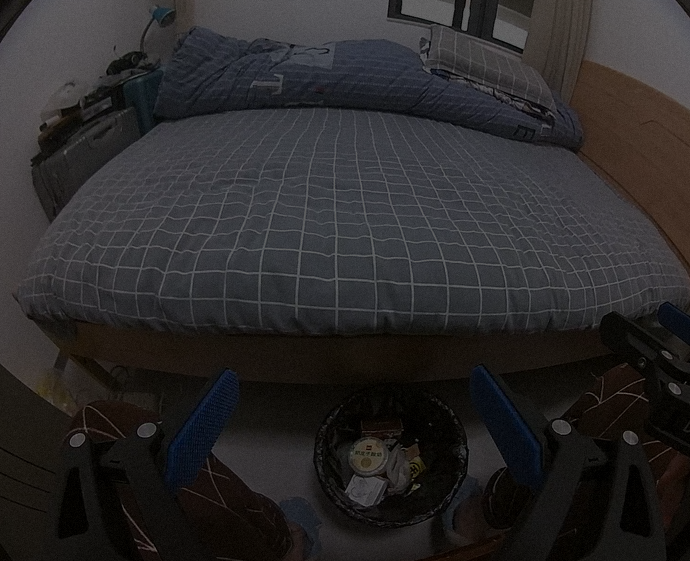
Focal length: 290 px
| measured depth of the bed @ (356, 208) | 466 millimetres |
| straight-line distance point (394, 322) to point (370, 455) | 342 millimetres |
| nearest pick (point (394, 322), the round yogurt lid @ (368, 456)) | point (394, 322) |
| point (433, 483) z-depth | 454 millimetres |
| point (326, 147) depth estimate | 661 millimetres |
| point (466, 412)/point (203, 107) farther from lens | point (203, 107) |
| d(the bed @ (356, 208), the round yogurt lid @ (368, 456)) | 481 millimetres |
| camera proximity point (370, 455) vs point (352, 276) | point (352, 276) |
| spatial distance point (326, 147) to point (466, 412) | 820 millimetres |
